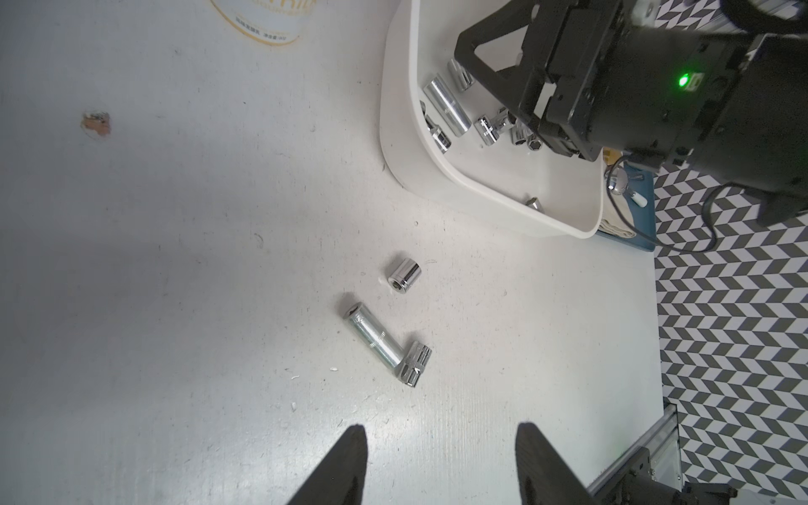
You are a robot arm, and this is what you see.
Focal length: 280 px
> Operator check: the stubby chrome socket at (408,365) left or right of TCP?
Left
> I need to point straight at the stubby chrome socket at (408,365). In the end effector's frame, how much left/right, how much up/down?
Left: 0.010 m; down: 0.072 m
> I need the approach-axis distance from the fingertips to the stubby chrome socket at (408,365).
0.097 m
